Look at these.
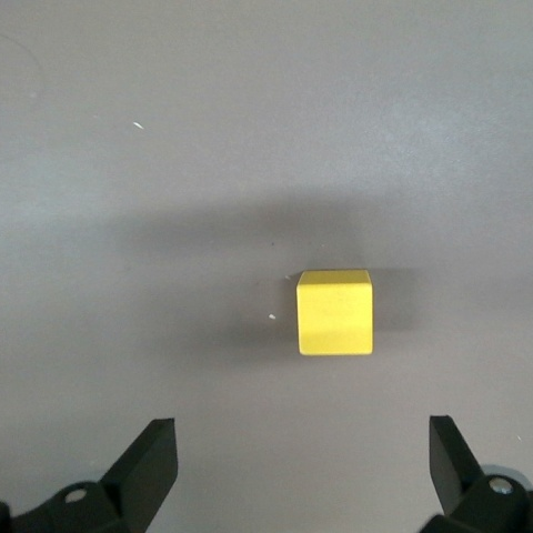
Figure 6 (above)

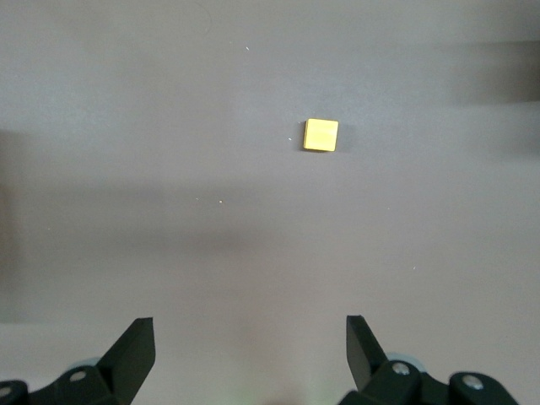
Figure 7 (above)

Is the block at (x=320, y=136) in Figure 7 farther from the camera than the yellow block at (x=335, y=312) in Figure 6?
yes
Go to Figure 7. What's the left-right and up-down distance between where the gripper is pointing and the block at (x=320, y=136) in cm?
right 9 centimetres and up 13 centimetres
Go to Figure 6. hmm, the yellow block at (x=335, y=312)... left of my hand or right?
right
